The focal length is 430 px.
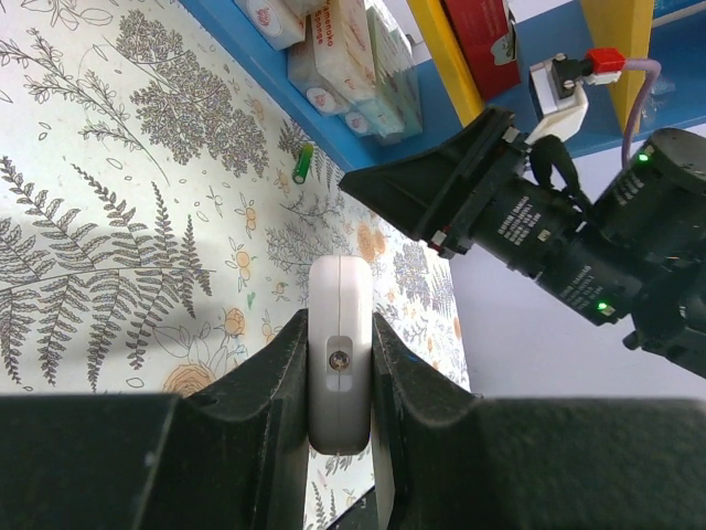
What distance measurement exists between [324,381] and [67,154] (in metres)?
0.170

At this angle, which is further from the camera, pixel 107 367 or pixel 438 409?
pixel 107 367

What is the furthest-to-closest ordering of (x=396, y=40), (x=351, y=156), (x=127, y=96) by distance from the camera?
(x=396, y=40) > (x=351, y=156) > (x=127, y=96)

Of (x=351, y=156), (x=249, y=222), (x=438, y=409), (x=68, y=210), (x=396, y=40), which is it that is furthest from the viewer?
(x=396, y=40)

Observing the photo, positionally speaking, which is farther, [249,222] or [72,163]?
[249,222]

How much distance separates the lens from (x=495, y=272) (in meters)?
0.819

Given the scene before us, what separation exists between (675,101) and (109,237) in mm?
482

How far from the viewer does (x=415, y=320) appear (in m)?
0.580

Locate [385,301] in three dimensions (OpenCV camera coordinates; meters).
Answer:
(0.047, 0.038, 0.498)

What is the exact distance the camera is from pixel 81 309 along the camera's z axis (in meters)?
0.187

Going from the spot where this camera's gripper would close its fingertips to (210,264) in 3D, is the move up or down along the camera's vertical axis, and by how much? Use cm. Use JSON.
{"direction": "up", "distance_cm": 2.1}

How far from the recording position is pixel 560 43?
474mm

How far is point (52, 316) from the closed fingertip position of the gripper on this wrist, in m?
0.122

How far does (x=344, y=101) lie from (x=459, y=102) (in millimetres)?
102

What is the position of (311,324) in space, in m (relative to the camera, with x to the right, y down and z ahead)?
(-0.008, 0.014, 0.110)

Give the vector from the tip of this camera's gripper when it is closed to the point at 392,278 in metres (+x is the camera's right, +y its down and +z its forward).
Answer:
(0.060, -0.006, 0.382)

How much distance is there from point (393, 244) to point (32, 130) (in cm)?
42.5

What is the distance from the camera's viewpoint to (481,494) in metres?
0.039

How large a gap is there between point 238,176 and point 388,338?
224 millimetres

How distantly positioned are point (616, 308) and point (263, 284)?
8.98 inches

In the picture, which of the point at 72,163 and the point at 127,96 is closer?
the point at 72,163

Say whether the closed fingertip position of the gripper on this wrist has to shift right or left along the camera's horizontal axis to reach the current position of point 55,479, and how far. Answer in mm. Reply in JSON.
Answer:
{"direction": "left", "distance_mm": 19}

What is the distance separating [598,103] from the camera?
43.0 cm

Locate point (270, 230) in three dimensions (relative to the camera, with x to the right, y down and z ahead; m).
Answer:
(-0.055, -0.029, 0.324)

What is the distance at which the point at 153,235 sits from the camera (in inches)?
9.02

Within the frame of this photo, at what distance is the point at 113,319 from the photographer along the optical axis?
0.200 meters

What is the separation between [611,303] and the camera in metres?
0.264
